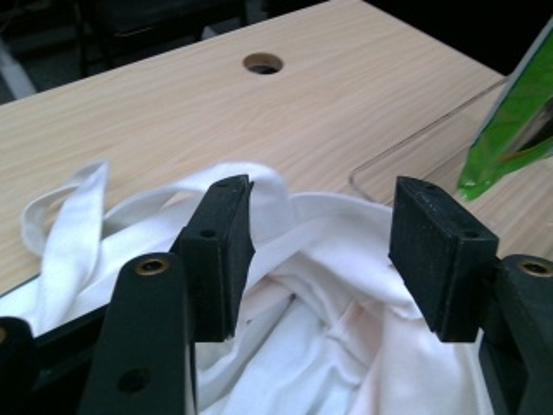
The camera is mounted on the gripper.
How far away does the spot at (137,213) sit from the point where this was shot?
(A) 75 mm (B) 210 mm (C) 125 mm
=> (B)
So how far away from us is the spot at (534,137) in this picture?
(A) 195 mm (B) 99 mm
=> (A)
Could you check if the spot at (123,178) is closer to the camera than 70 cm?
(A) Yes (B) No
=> (A)
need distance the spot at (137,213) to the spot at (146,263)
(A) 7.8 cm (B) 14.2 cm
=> (B)
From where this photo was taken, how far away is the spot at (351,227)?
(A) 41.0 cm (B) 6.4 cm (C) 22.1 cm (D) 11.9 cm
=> (C)
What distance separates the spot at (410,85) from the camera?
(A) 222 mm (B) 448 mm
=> (B)
